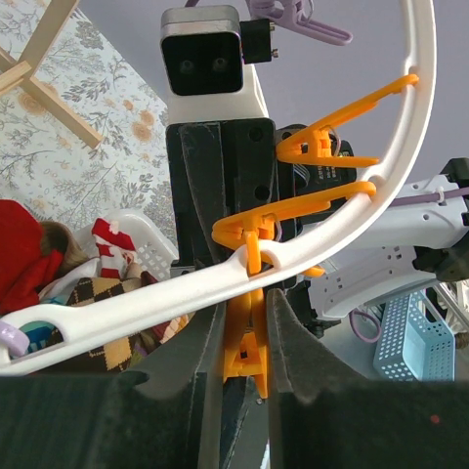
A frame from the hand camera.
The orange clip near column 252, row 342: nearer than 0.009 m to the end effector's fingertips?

no

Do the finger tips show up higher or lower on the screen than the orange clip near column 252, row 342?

higher

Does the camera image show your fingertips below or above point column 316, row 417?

above

